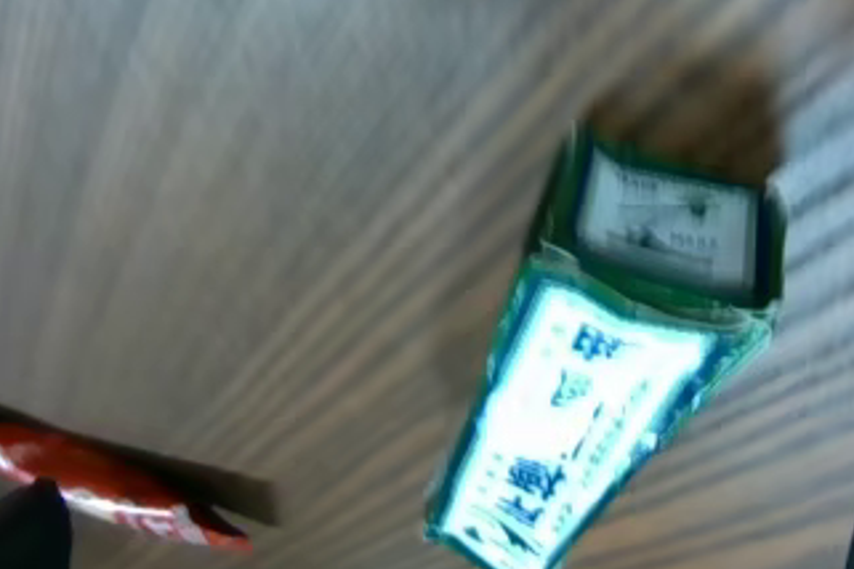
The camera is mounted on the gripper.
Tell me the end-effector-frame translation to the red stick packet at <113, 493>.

106mm left; 115mm down; 130mm forward

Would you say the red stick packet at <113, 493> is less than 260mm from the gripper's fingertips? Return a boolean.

True

